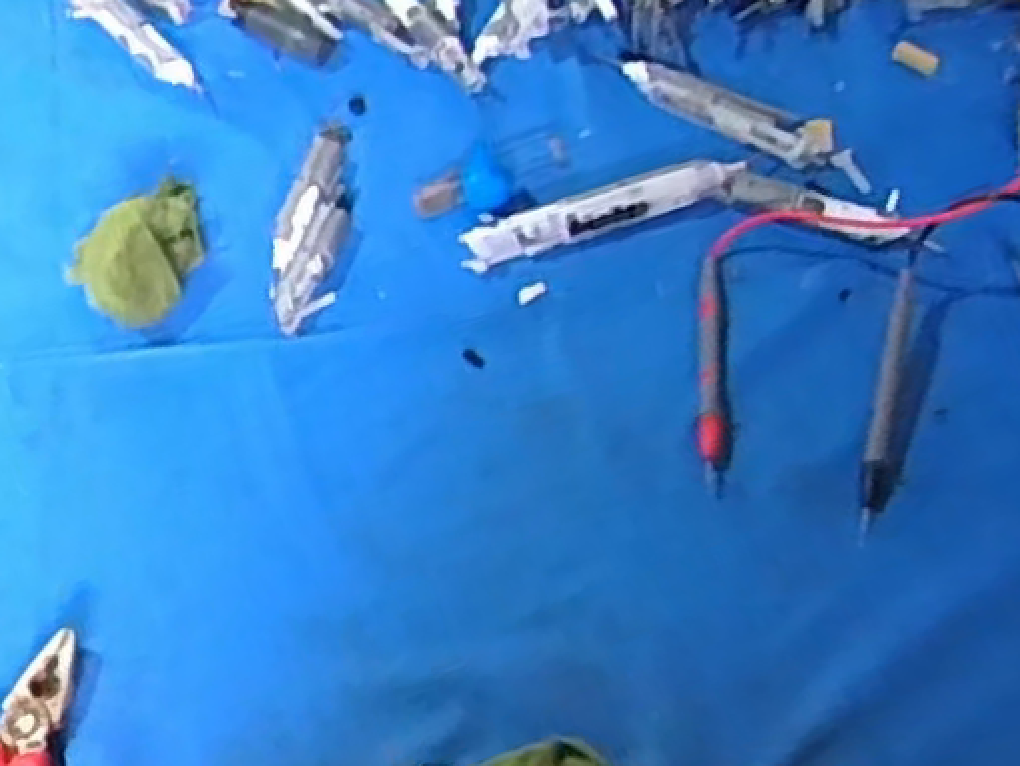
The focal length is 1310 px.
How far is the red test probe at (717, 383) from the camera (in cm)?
64.3
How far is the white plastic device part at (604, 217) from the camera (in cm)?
70.0
